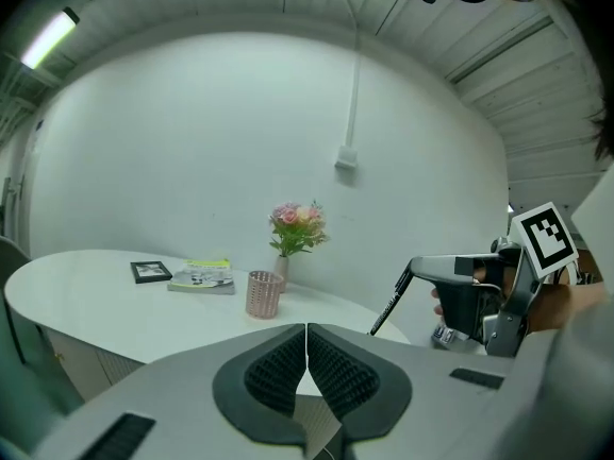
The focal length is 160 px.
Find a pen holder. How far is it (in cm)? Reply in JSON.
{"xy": [265, 294], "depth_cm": 37.0}
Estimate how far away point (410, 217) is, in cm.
76.8
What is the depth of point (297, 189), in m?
0.676
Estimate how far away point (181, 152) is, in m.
0.578
